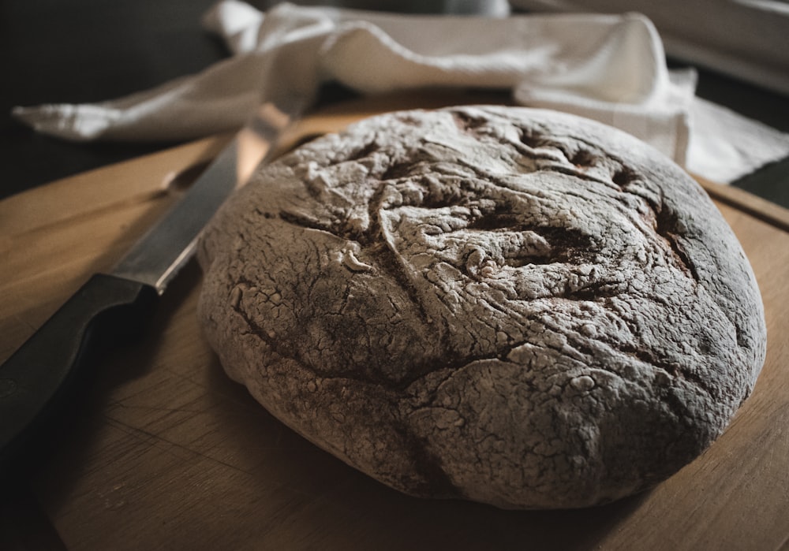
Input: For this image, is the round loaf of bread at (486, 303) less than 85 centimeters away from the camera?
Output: yes
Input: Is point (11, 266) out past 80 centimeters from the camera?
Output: no
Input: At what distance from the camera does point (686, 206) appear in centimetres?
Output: 41.2 centimeters
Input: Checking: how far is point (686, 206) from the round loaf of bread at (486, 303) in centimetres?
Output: 11.1 centimeters
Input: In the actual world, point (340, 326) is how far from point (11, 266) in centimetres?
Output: 21.4 centimeters
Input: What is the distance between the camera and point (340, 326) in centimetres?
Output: 37.0 centimeters
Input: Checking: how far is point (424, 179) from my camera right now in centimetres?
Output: 41.4 centimeters
